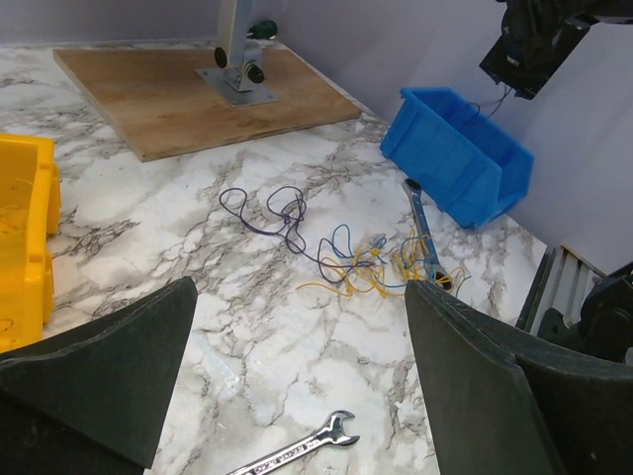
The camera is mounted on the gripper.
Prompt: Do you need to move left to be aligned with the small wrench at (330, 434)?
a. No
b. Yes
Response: a.

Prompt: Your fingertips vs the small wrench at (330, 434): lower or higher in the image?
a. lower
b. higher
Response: b.

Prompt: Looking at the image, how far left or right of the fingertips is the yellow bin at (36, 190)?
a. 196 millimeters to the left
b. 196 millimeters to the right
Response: a.

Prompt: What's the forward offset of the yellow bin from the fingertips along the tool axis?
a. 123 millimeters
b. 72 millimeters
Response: a.

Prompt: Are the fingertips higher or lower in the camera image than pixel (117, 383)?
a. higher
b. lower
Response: a.

